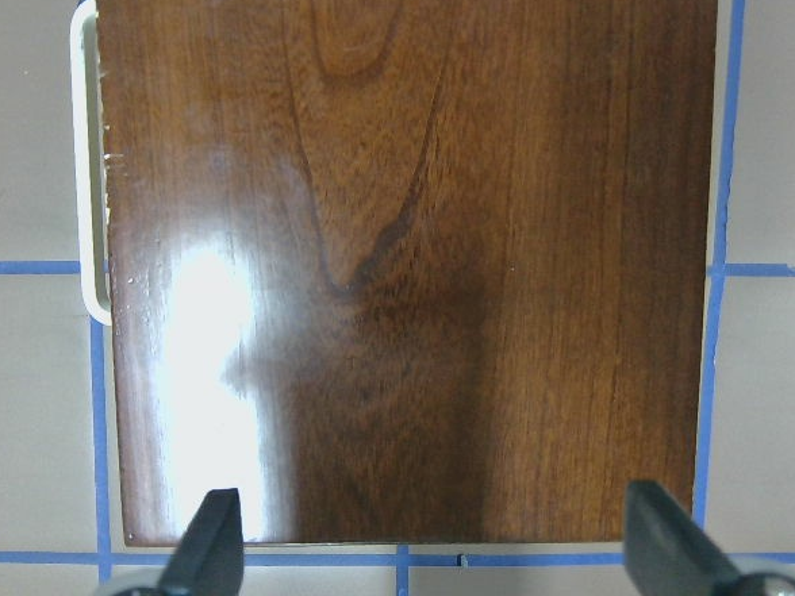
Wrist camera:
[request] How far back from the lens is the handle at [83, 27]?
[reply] Looks like 31.0 centimeters.
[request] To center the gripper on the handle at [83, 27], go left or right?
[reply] Hmm, left.
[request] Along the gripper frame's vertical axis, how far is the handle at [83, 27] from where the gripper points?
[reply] 16.2 centimeters up relative to the gripper axis.
